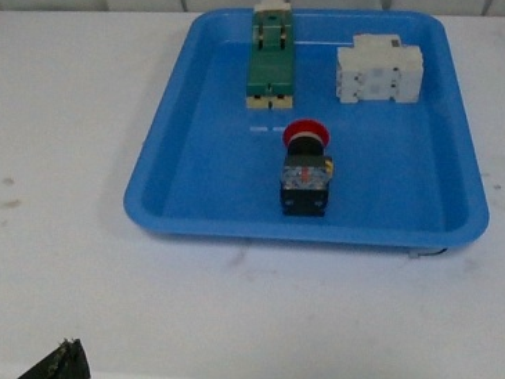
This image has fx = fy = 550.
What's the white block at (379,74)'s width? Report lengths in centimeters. About 7.7 cm.
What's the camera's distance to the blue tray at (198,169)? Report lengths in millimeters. About 472 mm from the camera.
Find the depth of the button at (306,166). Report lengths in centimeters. Looks like 42.1 cm.
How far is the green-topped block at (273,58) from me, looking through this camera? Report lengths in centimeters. 52.9 cm.
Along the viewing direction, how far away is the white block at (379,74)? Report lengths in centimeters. I'd say 50.2 cm.
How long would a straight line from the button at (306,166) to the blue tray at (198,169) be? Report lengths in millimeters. roughly 101 mm
